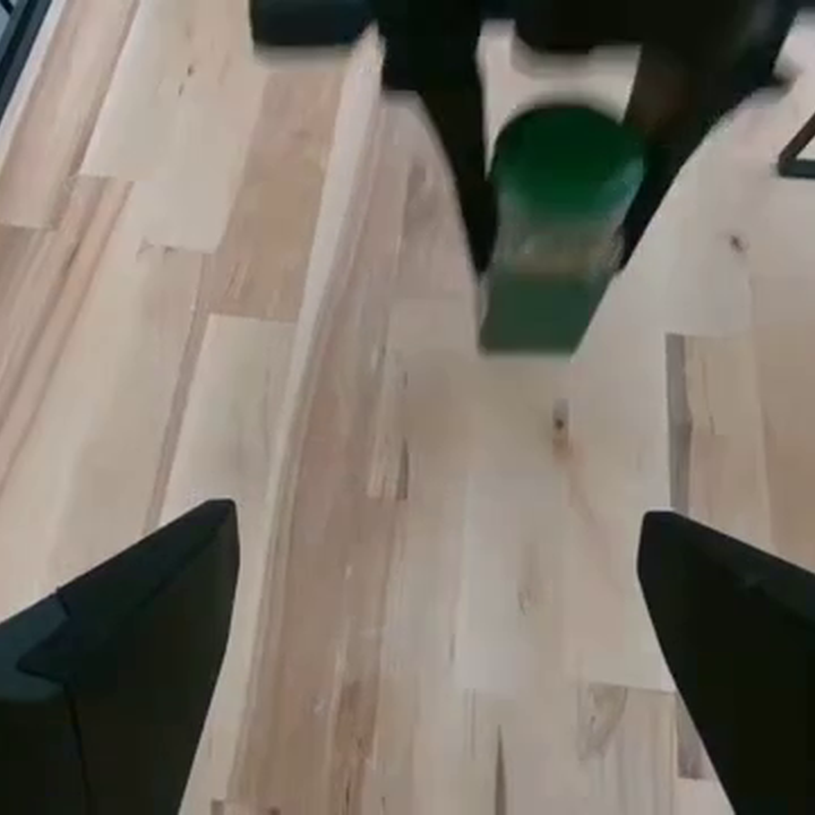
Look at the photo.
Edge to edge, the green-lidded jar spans 3.8 centimeters.
